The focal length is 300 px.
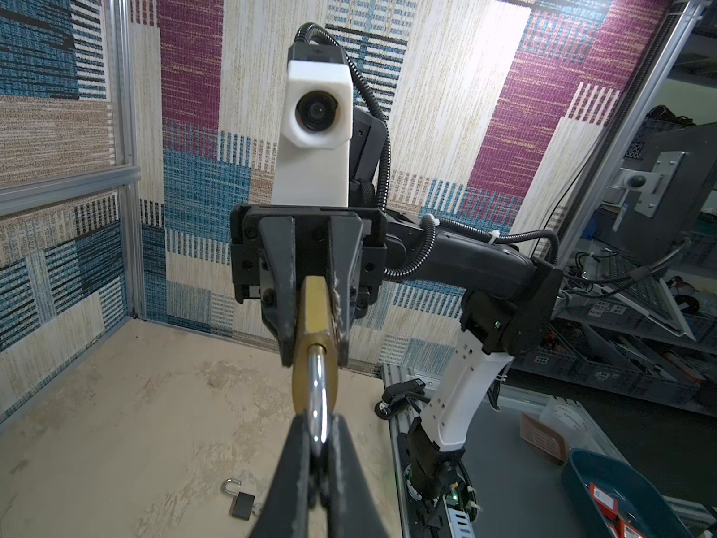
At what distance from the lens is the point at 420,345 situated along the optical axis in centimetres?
87.1

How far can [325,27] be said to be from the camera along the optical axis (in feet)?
1.838

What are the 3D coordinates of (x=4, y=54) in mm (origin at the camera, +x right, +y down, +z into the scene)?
(-513, -292, 366)

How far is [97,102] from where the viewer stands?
54.3 cm

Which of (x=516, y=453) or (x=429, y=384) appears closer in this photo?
(x=516, y=453)

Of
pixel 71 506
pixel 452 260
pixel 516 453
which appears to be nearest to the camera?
pixel 452 260

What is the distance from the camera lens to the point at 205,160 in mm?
654

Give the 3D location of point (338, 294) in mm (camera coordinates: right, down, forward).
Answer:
(-10, 10, 134)

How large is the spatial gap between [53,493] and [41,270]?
36.2cm

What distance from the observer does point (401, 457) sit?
0.655 metres

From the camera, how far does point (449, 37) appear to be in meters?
0.578

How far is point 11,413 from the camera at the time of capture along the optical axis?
1.625 feet

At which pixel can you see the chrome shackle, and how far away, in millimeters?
[317, 405], 90 millimeters

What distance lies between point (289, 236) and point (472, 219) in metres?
0.645

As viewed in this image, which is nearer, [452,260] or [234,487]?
[452,260]

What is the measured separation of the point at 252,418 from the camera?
2.038 ft

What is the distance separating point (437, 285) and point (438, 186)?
23.3 centimetres

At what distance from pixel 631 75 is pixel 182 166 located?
0.929 meters
